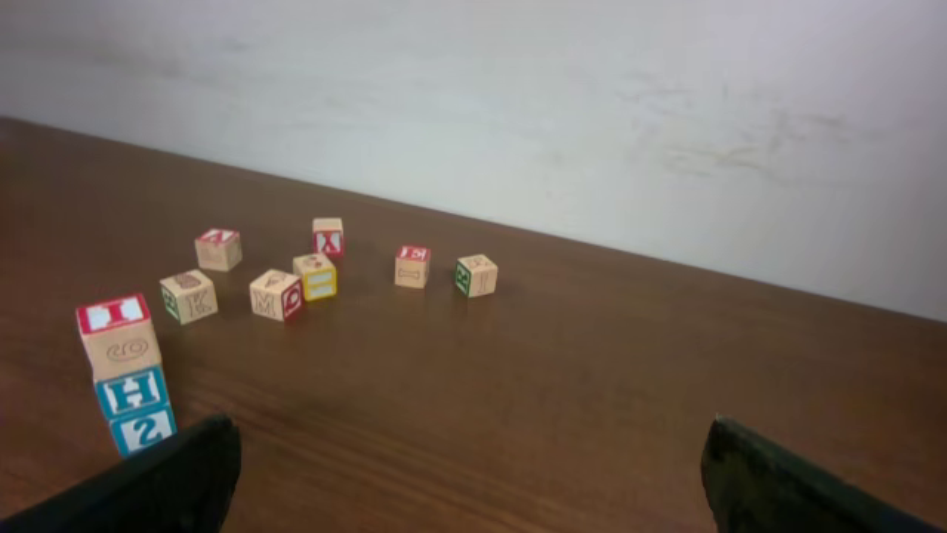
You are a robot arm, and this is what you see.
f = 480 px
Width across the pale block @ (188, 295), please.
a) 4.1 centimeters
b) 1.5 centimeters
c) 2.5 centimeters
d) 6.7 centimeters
a) 4.1 centimeters

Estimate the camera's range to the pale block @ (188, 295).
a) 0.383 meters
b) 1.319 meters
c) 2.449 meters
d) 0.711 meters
a) 0.383 meters

